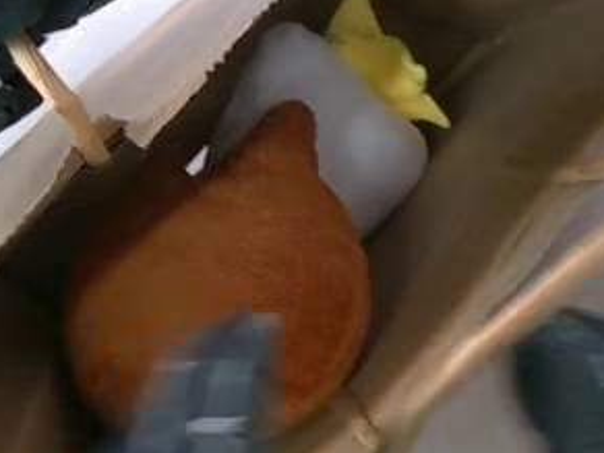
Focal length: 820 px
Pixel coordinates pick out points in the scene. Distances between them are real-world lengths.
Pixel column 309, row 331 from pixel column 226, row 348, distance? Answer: 79 mm.
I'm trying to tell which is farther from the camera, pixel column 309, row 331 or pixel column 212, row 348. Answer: Pixel column 309, row 331.
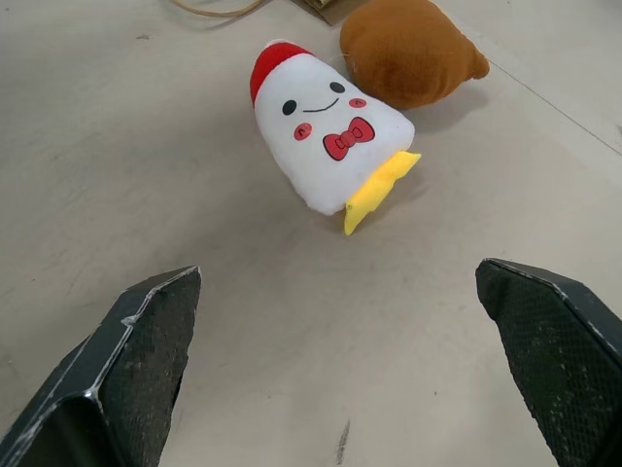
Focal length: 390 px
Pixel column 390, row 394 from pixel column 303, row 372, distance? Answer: 42 mm.
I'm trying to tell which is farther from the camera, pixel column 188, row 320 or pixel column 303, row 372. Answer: Pixel column 303, row 372.
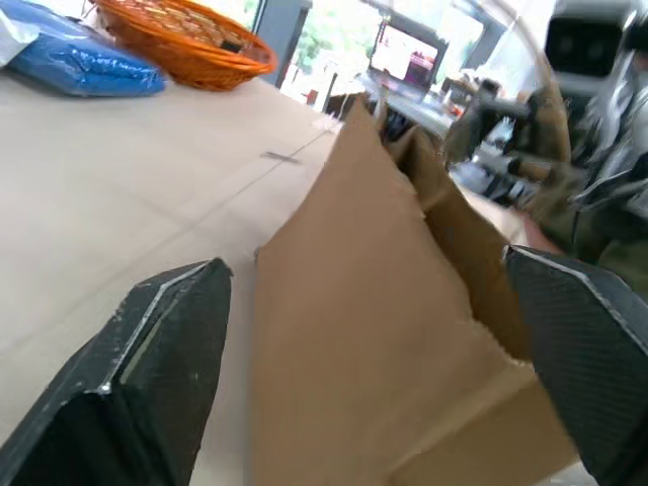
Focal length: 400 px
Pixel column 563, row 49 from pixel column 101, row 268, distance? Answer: 324 mm.
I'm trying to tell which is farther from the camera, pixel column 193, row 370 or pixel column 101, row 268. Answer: Pixel column 101, row 268.
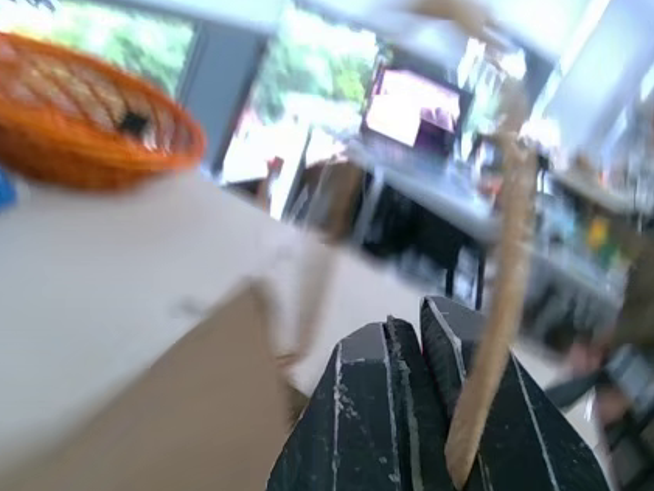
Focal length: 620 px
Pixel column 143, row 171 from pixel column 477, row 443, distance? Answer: 575 mm.
